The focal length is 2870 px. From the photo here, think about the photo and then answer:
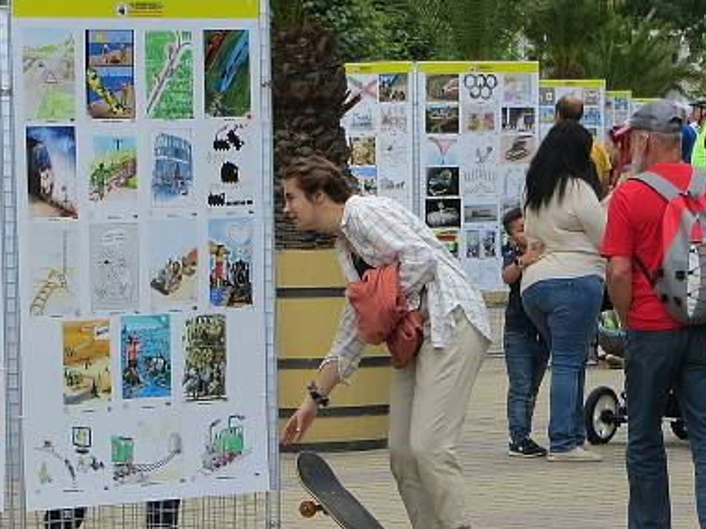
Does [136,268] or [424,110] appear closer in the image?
[136,268]

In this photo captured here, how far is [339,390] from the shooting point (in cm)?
1584

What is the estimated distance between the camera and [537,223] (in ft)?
49.0

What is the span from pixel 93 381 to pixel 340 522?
141 cm

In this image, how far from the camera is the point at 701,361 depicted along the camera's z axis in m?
10.9

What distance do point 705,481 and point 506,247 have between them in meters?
12.1

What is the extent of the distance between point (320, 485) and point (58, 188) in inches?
72.0

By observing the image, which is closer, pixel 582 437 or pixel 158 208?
pixel 158 208

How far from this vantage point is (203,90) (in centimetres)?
937

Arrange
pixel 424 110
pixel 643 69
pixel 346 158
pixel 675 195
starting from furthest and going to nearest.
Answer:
pixel 643 69 → pixel 424 110 → pixel 346 158 → pixel 675 195

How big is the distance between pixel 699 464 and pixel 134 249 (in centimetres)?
271

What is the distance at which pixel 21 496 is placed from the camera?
30.3 feet

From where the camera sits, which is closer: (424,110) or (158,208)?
(158,208)

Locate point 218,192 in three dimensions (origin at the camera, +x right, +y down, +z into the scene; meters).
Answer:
(-0.44, -0.24, 9.45)

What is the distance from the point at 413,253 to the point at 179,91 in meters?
1.32

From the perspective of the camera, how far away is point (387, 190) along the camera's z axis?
2384 centimetres

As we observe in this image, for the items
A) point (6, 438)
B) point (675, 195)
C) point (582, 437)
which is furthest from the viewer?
point (582, 437)

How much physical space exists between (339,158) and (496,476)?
4.88m

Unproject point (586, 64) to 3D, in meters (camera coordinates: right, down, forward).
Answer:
(4.76, -4.10, 58.46)

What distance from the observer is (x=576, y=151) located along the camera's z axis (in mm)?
14876

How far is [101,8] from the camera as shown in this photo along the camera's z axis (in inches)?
359

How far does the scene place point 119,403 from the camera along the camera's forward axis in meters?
9.34

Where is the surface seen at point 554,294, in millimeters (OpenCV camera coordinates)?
(1055, 156, 15009)
